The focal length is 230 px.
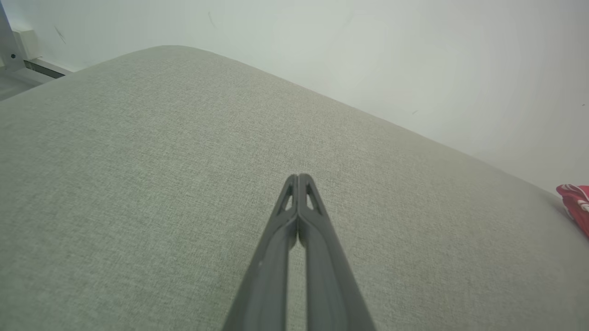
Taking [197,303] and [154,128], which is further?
[154,128]

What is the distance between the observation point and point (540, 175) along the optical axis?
66.2 centimetres

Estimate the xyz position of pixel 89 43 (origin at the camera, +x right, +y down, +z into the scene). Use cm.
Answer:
(-60.9, -39.4, 62.7)

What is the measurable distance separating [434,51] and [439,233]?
1.591 feet

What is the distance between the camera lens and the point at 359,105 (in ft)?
2.048

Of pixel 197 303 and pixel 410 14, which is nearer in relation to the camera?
pixel 197 303

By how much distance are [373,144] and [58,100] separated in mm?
384

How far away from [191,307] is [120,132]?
0.580ft

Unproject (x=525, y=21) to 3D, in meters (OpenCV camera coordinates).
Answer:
(0.506, -0.339, 0.450)

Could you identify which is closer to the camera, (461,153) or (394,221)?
(394,221)

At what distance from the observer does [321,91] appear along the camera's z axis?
2.030 feet

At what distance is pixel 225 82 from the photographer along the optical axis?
1.121 feet

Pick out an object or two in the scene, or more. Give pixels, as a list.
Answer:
- garment (575, 204)

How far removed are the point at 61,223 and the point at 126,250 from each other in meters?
0.046

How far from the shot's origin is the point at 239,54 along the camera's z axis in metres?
0.591

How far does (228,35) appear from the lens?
0.566m

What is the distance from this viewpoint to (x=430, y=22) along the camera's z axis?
0.486 meters

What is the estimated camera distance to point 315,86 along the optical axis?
24.15 inches
